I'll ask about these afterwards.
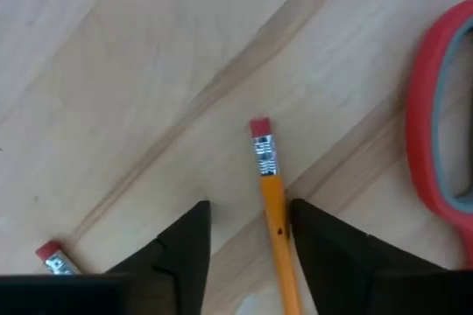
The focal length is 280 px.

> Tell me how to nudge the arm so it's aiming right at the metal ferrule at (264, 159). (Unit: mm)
3 to the right, 25 up
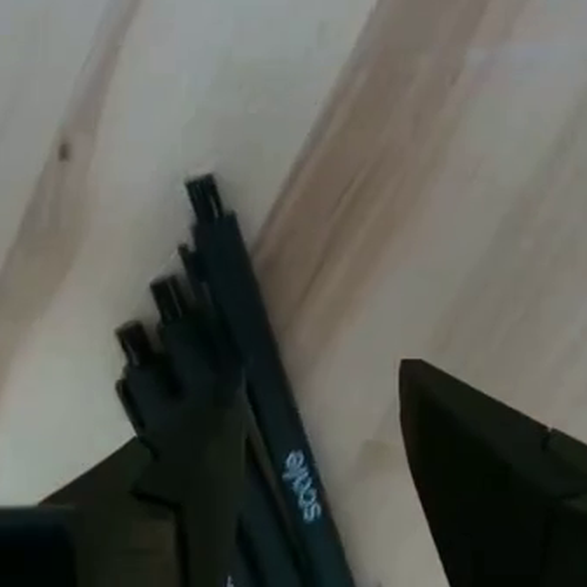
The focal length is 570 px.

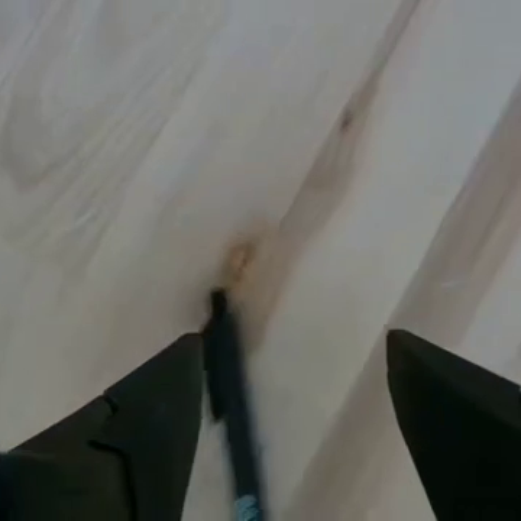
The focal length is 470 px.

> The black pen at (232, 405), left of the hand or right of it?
left
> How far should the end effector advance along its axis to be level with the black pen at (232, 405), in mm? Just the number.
33
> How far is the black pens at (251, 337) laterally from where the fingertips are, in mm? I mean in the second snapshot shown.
13 to the left
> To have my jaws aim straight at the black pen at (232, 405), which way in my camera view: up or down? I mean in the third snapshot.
down
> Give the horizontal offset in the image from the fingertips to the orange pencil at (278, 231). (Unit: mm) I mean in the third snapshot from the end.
8 to the right
